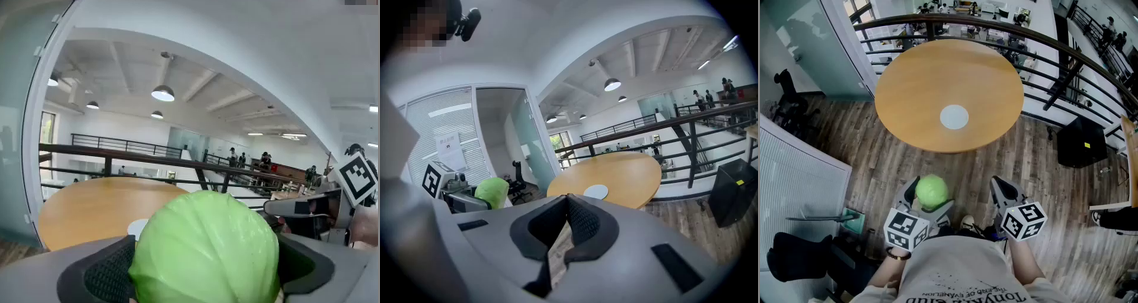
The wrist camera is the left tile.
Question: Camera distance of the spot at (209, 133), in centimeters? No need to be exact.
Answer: Depth: 815 centimeters.

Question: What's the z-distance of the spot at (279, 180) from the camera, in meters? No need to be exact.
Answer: Approximately 1.81 meters.

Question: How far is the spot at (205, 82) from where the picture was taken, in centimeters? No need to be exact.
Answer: About 460 centimeters.

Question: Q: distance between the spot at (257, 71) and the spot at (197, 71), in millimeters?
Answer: approx 3440 millimeters

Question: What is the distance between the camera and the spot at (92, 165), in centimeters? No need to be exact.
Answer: Looks like 596 centimeters.

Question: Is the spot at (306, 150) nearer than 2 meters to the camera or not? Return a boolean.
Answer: false

